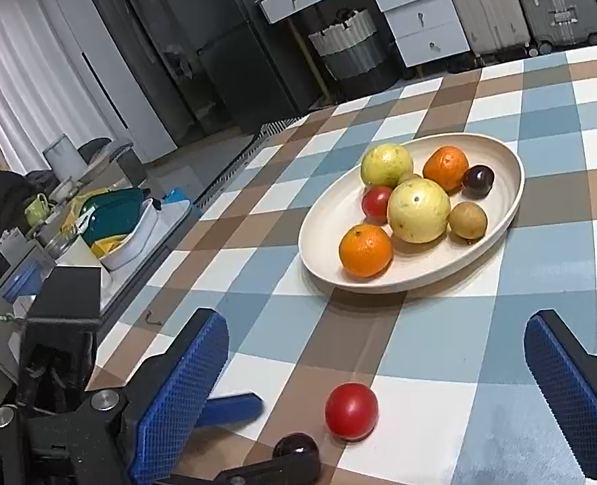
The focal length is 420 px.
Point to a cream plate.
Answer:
(512, 188)

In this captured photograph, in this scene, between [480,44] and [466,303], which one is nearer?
[466,303]

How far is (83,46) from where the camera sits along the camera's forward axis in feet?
10.697

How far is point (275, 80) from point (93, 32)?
2099mm

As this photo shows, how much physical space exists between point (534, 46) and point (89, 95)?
3872 mm

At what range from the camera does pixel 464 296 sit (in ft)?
0.920

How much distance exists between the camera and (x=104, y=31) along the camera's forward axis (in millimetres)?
3101

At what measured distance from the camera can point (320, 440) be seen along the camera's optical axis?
25.4 centimetres

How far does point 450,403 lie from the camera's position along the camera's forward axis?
0.225 metres

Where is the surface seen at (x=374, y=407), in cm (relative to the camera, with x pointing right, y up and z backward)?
(4.2, -10.1, -23.4)

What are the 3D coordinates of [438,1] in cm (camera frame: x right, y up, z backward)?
(66.5, 121.5, -174.1)

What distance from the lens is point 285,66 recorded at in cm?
246.4

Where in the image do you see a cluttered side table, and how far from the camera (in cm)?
[88,225], 103.2 cm

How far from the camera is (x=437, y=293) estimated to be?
29.7 cm

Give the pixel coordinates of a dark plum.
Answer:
[296, 448]

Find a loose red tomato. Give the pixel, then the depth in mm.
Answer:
[350,411], 229 mm

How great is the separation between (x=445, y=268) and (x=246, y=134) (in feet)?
9.506

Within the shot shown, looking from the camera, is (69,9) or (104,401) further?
(69,9)

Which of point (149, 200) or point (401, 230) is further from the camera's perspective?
point (149, 200)

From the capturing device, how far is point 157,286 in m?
0.552

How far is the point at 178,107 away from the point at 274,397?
3461mm
